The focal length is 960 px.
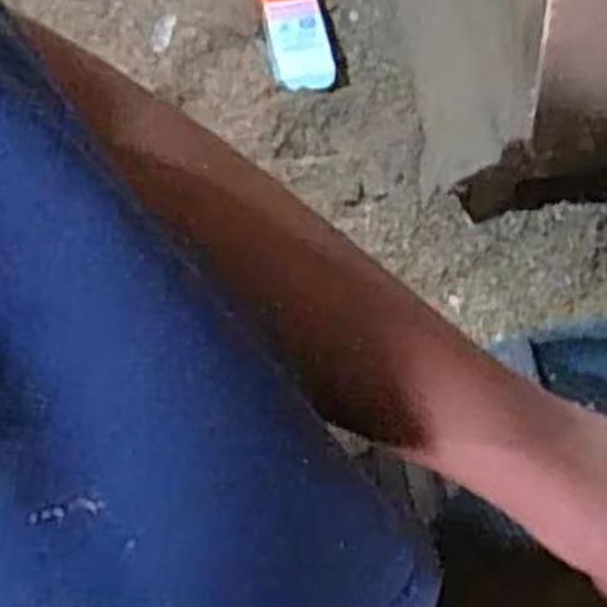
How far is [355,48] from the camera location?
72.7 cm

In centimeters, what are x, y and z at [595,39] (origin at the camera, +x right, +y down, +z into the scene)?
(15.2, -13.8, 48.6)

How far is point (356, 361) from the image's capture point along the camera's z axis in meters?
0.280

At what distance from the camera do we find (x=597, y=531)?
329mm

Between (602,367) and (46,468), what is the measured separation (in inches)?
10.54

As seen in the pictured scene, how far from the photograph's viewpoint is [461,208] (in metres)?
0.619

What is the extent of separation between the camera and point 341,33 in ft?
2.423

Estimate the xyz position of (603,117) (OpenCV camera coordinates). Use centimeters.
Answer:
(16.9, -10.5, 52.6)

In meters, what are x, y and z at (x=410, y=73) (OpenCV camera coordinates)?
(0.077, -0.164, 0.679)

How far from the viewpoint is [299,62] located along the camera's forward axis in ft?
2.277

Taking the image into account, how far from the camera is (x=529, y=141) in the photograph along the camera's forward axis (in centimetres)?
54.8

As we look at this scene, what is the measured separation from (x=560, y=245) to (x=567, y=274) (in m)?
0.019

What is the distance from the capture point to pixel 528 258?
60.6 centimetres

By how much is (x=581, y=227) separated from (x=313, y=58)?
230 millimetres

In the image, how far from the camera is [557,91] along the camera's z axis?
1.681 ft
